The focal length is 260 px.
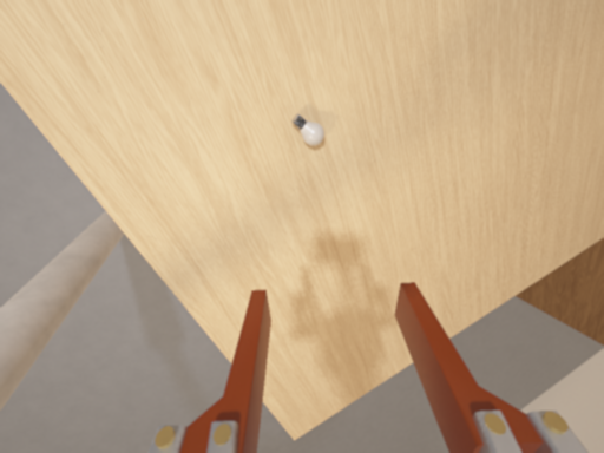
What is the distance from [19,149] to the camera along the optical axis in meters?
0.88

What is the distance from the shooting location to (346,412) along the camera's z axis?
2.09 m

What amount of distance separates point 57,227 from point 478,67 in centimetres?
135.4

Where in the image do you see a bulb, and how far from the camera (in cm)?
[309, 130], 26.9 cm

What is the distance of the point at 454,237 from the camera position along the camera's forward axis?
43.5 cm

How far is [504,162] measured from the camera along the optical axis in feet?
1.35

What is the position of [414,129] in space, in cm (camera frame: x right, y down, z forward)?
(14.5, -12.5, 33.5)

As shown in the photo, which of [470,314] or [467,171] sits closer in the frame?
[467,171]

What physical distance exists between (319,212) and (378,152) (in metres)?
0.11

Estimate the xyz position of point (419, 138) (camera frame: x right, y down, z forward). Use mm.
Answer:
(154, -116, 342)

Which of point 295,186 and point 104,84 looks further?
point 295,186

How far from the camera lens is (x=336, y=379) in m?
0.46

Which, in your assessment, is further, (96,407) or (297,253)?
(96,407)

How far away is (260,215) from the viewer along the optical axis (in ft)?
1.00

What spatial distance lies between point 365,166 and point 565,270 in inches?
75.83

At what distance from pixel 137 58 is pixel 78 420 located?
6.096 ft

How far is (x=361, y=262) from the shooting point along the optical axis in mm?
385

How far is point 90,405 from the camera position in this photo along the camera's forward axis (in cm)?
130.9
